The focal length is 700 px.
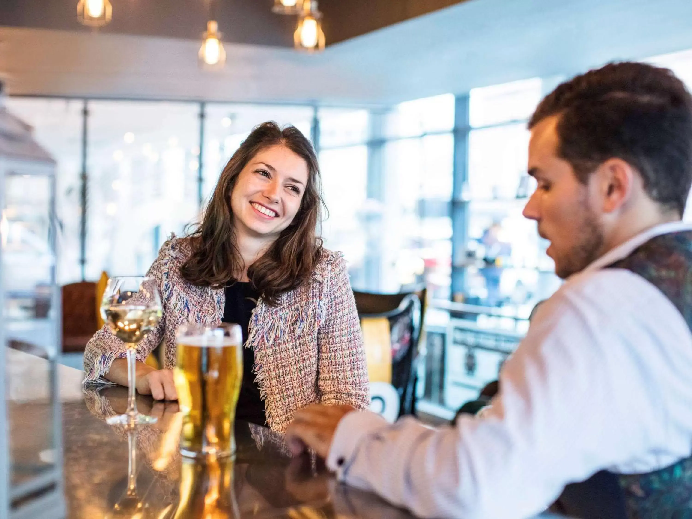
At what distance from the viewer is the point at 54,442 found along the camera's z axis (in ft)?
3.01

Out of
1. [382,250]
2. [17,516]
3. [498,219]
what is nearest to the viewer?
[17,516]

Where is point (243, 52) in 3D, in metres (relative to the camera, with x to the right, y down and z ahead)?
(-0.83, -1.69, 5.68)

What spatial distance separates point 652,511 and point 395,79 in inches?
243

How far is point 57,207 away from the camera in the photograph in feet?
2.55

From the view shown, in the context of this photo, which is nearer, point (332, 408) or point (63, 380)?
point (332, 408)

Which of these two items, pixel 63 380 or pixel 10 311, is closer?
pixel 10 311

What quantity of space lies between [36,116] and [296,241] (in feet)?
22.6

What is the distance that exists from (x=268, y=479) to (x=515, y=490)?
11.2 inches

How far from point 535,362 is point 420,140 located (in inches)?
301

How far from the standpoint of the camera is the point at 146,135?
8242mm

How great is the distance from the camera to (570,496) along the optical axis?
94 cm

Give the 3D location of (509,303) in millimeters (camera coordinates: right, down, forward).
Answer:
(1659, 451, 7066)

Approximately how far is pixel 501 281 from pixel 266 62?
10.5 ft

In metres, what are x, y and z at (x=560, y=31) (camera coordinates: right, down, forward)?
(1.46, -1.55, 4.73)

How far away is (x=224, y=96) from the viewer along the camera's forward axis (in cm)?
766

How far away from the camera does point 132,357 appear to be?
1.12 meters

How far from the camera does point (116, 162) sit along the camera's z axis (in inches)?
322

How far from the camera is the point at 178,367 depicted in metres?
0.93

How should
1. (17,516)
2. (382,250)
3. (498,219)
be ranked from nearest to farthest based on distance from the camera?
1. (17,516)
2. (498,219)
3. (382,250)

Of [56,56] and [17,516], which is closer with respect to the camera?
[17,516]

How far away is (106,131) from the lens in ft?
26.3

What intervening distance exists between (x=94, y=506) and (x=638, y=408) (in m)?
0.60
